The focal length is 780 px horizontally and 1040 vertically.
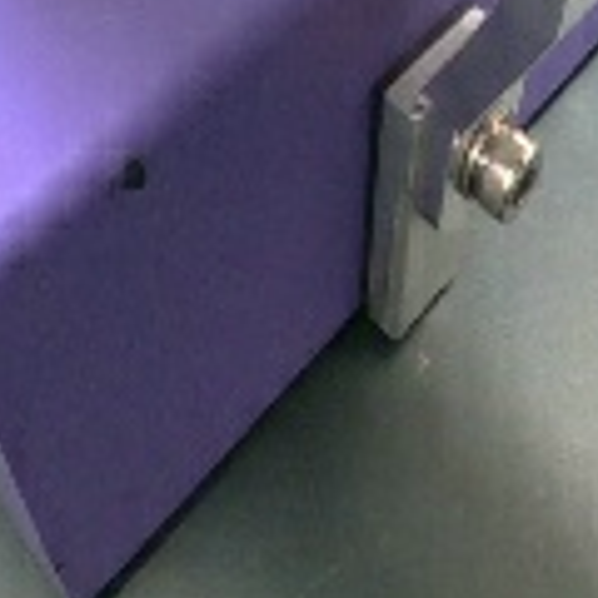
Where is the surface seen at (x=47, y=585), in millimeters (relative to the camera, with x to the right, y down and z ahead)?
(-39, 33, 118)

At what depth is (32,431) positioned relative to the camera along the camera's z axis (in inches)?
3.83

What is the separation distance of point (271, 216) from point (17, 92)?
3.9cm

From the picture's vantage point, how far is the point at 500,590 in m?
0.12

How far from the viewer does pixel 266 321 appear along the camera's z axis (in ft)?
0.42

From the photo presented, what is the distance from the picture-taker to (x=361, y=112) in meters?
0.12

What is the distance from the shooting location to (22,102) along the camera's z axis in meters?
0.09

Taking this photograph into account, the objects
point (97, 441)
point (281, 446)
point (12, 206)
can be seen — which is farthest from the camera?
point (281, 446)

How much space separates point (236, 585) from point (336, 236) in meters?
0.05

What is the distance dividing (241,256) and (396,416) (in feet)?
0.12

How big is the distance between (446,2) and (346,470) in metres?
0.06

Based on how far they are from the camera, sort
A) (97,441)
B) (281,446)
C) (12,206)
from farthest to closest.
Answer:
(281,446) → (97,441) → (12,206)

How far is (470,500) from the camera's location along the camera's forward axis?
0.13m

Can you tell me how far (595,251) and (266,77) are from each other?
0.08 meters

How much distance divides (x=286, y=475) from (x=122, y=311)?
4.1 cm

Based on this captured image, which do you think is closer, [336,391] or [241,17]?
[241,17]

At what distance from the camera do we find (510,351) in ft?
0.46

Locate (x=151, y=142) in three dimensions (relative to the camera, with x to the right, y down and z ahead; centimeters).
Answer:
(-1.7, -1.4, 9.1)

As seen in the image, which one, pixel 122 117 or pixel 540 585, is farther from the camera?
pixel 540 585

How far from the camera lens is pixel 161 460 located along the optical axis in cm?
12.2

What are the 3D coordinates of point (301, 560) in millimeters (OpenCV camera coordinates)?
(0, 31, 122)

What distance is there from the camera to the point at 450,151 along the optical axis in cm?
12.5

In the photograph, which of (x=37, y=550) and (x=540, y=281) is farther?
(x=540, y=281)
